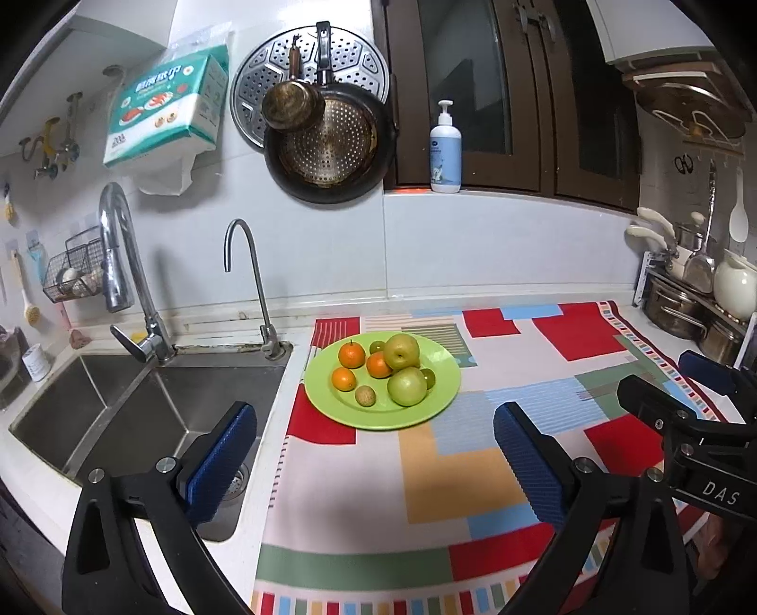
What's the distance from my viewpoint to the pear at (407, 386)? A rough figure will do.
352 millimetres.

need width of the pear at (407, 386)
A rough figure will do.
50 millimetres.

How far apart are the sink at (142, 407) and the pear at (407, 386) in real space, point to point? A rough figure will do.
476 millimetres.

